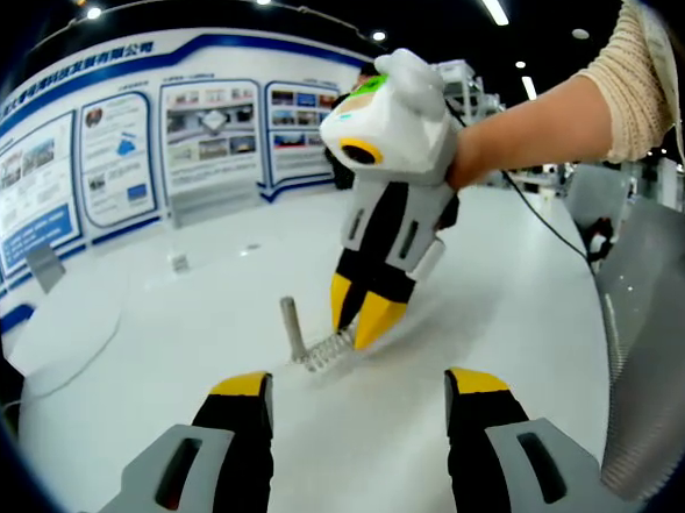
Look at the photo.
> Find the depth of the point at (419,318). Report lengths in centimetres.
23.5 cm
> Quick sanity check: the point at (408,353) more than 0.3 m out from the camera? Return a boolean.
False
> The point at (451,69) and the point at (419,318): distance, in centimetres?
255.6 cm
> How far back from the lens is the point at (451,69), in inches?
66.7 in
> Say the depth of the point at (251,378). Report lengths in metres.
0.094 m
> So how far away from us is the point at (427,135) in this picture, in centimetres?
12.3 cm
